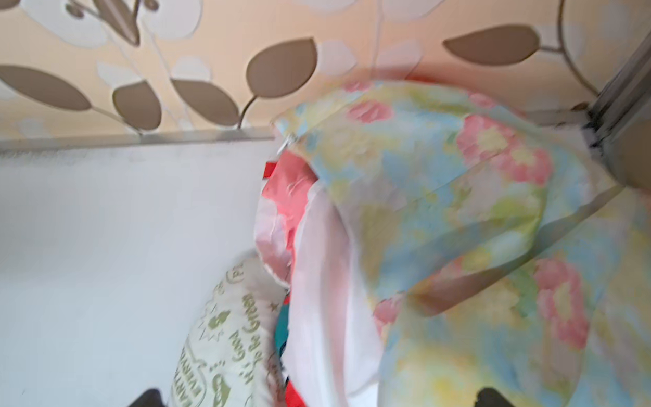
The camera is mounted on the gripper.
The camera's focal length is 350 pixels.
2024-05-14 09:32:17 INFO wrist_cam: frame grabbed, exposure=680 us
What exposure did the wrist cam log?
The logged exposure is 680 us.
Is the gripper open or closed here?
It looks open, with dark tips far apart at the bottom edge.
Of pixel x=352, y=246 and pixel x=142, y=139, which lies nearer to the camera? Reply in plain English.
The closer one is pixel x=352, y=246.
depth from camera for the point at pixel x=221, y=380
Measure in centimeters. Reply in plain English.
The camera is 32.0 cm from the point at pixel x=221, y=380.
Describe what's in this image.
A pile of fabrics, including a floral one in blue, yellow and pink, sits on a white surface next to a wall or panel with a leaf pattern.
